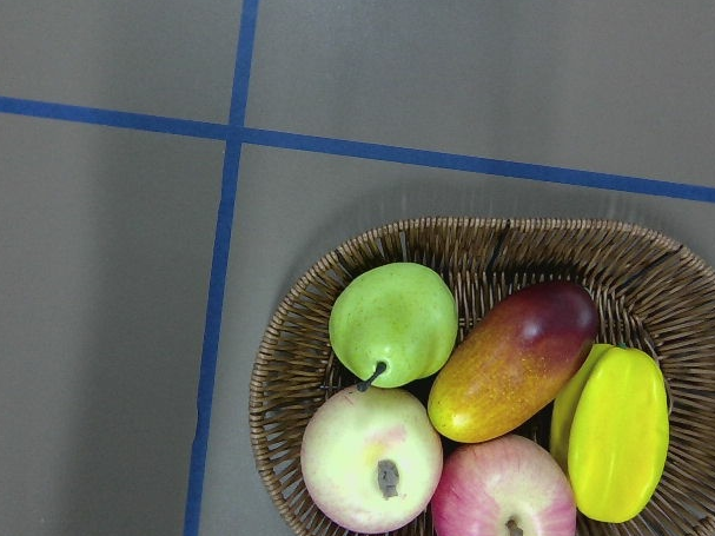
(1) What's the z-distance of point (371,286) from the camera (centimeters)? No need to be exact.
Solution: 31
(2) Estimate, in the real 3D scene, the distance from point (565,461) to point (548,416). (in centimeters) No need to be exact.
Solution: 3
(3) I'd like the distance from the camera to point (35,34). (in centimeters) No need to be exact.
Solution: 35
(4) In this picture, how far from the camera is point (567,461) (centimeters)? No need to be exact.
Solution: 31
(5) How much distance separates the camera from point (565,461) (centimeters)? No need to be exact.
Solution: 31
(6) What is the distance between the camera and point (548,416) (centimeters)? No need to be exact.
Solution: 34
(7) How far does the camera sit from point (289,478) (centimeters)? No need to be exact.
Solution: 34
(8) Could you estimate how far point (399,2) is from the camera (centimeters)? No need to be exact.
Solution: 35
